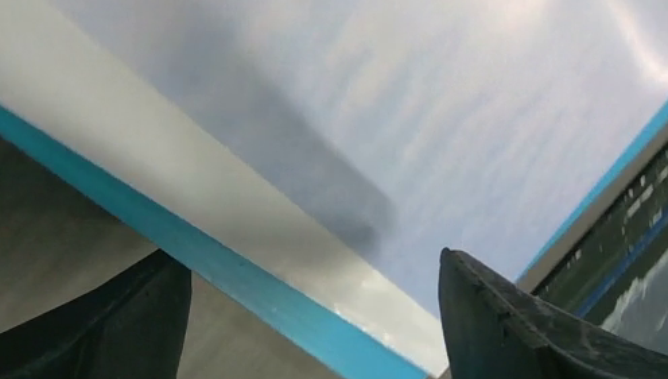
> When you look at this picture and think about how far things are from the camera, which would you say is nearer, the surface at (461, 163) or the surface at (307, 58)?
the surface at (307, 58)
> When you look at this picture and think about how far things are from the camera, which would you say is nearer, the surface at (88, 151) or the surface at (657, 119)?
the surface at (88, 151)
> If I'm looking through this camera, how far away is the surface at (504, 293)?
around 109 mm
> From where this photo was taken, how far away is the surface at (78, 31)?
around 113 mm
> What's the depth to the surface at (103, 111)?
around 122 mm
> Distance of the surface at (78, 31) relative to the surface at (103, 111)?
around 17 mm
